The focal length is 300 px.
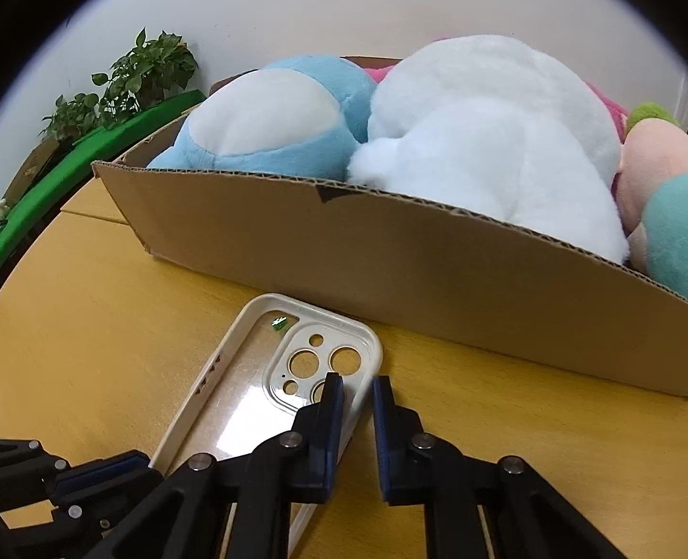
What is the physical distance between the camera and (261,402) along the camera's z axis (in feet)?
0.387

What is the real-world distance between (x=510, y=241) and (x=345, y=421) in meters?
0.089

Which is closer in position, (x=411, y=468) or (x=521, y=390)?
(x=411, y=468)

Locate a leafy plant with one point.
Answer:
[131,79]

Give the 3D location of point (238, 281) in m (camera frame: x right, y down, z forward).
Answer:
(-0.059, 0.001, 0.159)

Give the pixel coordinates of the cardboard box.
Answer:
(404, 271)

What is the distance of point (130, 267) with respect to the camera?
0.186m

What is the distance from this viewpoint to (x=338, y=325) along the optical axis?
0.137 metres

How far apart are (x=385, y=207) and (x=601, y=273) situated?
71 mm

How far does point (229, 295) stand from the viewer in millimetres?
158

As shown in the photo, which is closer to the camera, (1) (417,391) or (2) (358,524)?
(2) (358,524)

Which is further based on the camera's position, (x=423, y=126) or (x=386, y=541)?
(x=423, y=126)

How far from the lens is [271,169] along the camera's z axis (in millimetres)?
136

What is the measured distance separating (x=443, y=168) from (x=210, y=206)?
0.091 metres

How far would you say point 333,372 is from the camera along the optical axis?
0.115m

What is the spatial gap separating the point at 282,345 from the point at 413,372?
0.062 m

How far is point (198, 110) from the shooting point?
0.469 ft

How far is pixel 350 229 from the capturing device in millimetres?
95

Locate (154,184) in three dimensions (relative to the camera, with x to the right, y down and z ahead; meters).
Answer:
(-0.086, -0.045, 0.110)
